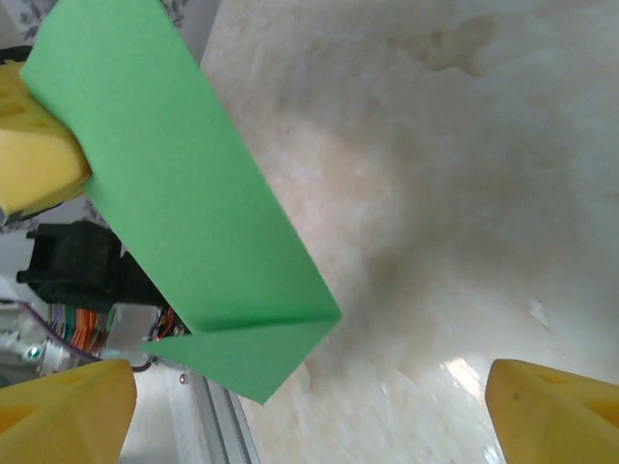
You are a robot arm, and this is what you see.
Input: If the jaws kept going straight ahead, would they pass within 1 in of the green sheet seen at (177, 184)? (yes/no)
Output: no
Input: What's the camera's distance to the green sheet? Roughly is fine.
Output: 4 in
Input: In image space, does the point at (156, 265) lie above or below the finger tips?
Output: above
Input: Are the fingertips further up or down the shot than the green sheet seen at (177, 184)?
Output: down
